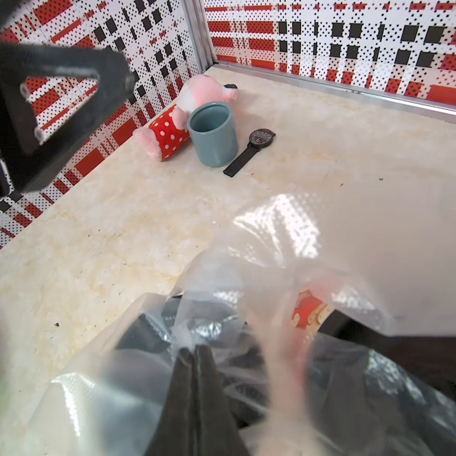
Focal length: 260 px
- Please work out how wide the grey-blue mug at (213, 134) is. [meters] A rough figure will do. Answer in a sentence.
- A gripper closing on the grey-blue mug at (213, 134) needs an opening of about 0.07 meters.
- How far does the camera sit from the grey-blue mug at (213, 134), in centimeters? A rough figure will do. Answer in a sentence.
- The grey-blue mug at (213, 134) has a depth from the camera of 40 centimeters.
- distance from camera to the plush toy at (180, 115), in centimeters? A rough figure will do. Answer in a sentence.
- The range from the camera to the plush toy at (180, 115) is 44 centimeters.
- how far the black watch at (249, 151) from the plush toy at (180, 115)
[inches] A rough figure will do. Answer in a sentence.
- The plush toy at (180, 115) lies at a distance from the black watch at (249, 151) of about 5 inches.
